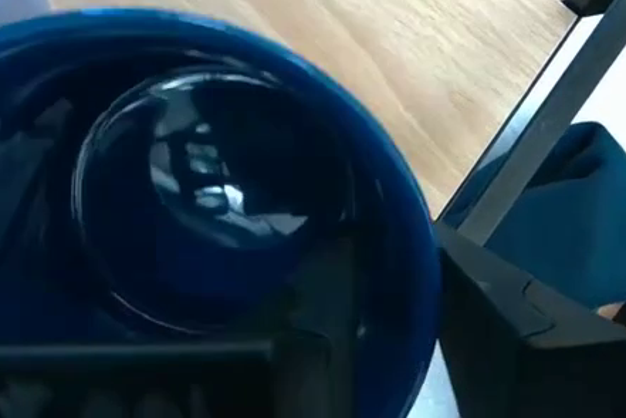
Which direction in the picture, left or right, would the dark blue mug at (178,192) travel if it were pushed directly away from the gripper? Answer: left
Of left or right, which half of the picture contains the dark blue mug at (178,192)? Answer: left
